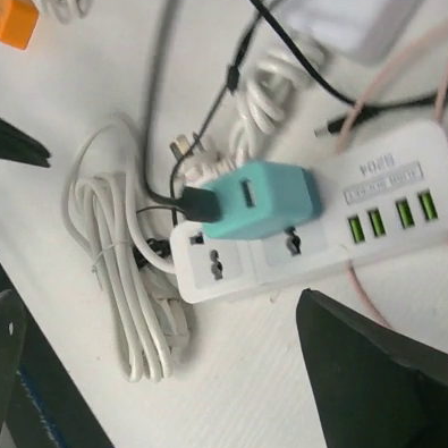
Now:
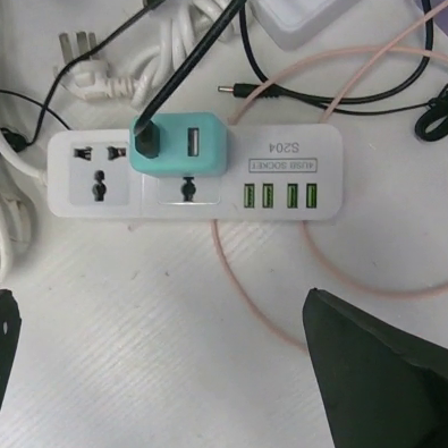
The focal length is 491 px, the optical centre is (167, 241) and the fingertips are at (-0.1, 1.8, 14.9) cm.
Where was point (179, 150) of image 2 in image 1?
[239, 206]
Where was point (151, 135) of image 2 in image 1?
[196, 202]
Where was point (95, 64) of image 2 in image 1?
[200, 157]
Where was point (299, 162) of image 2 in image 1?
[400, 174]
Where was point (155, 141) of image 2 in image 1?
[211, 205]
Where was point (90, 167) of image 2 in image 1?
[205, 249]
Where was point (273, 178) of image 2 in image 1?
[376, 202]
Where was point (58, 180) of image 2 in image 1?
[183, 270]
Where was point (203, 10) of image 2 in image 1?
[269, 71]
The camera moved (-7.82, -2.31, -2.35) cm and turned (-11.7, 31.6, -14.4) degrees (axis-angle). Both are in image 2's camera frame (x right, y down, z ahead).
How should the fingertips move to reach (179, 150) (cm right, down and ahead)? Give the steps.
Match in image 1: (239, 206)
Lens distortion: small
Corrected for the turn = (239, 206) rotated by (11.7, -31.6, 14.4) degrees = (-23, 79)
Disparity in x = -23 - 179 = -202 px
Pixels from centre = -23 - 167 = -190 px
Depth = (focal length * move right - pixels from centre * move ahead) / disparity = (491 * (-7.82) - (-190) * (-2.35)) / (-202) = (-3839.62 - 446.5) / (-202) = -4286.12 / (-202) = 21.2 cm
Right of the camera = (x - centre x) * depth / focal length = (179 - 167) * 21.2 / 491 = 0.5 cm
Down from the camera = (y - centre y) * depth / focal length = (150 - 241) * 21.2 / 491 = -3.9 cm
Offset = (right, down, depth) - fingertips = (0.5, -3.9, 21.2) - (-0.1, 1.8, 14.9) = (0.6, -5.7, 6.3) cm
Is that point where the fingertips would close? no
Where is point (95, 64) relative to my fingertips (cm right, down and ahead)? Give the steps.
Match in image 1: (200, 157)
Lens distortion: small
Corrected for the turn = (200, 157) rotated by (11.7, -31.6, 14.4) degrees = (-56, 5)
Disparity in x = -56 - 95 = -151 px
Pixels from centre = -56 - 167 = -223 px
Depth = (focal length * move right - pixels from centre * move ahead) / disparity = (491 * (-7.82) - (-223) * (-2.35)) / (-151) = (-3839.62 - 524.05) / (-151) = -4363.67 / (-151) = 28.9 cm
Right of the camera = (x - centre x) * depth / focal length = (95 - 167) * 28.9 / 491 = -4.2 cm
Down from the camera = (y - centre y) * depth / focal length = (64 - 241) * 28.9 / 491 = -10.4 cm
Offset = (right, down, depth) - fingertips = (-4.2, -10.4, 28.9) - (-0.1, 1.8, 14.9) = (-4.1, -12.2, 14.0) cm
Is that point where the fingertips would close? no
